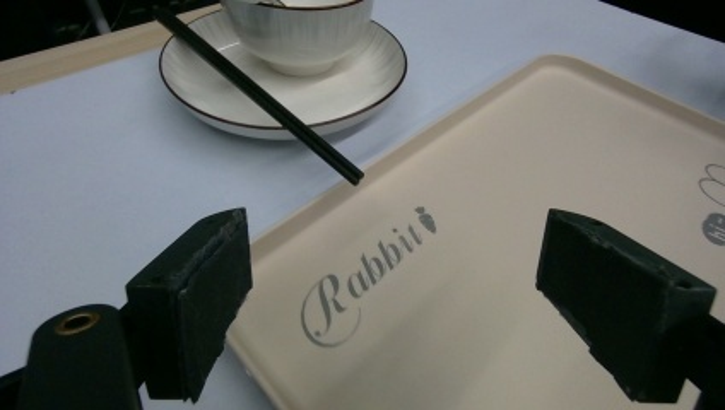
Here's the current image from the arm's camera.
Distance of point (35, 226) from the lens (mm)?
209
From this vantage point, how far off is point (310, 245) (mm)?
211
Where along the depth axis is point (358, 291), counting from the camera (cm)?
19.6
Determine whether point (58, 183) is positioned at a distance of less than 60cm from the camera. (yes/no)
Yes
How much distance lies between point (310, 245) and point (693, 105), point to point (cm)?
37.3
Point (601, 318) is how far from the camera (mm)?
77
